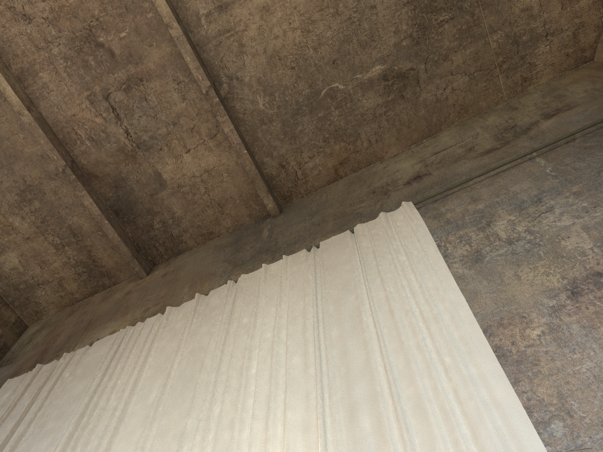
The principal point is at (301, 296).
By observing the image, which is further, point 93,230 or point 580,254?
point 93,230

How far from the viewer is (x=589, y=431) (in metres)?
3.58

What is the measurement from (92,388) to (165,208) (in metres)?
4.58

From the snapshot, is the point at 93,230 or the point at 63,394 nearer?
the point at 63,394

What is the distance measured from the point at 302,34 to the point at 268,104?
132 cm

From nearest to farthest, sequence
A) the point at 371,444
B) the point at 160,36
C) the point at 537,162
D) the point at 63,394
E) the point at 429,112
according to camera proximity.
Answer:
1. the point at 371,444
2. the point at 537,162
3. the point at 63,394
4. the point at 160,36
5. the point at 429,112

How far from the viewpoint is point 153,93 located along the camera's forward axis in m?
9.54

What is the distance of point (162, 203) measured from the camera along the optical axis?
10.6 m

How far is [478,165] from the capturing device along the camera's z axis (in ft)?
26.0

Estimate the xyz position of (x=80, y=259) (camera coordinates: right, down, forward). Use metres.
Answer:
(-4.81, -0.79, 11.25)

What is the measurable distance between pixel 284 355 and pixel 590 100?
6.27m

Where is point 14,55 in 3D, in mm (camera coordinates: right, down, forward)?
(-5110, -4291, 9212)

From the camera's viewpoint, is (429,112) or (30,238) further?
(30,238)

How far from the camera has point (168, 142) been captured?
9987 millimetres

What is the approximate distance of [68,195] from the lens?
10517mm

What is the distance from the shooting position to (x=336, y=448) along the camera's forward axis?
4300mm

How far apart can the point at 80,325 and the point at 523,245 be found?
27.7ft

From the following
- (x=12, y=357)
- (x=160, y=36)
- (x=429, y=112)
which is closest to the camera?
(x=160, y=36)

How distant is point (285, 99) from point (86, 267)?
18.5ft

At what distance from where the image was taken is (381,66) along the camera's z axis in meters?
9.32

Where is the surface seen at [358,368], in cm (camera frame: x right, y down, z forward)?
(56, 71, 502)

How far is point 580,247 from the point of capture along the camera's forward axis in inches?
206

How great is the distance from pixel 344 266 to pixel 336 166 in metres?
3.98
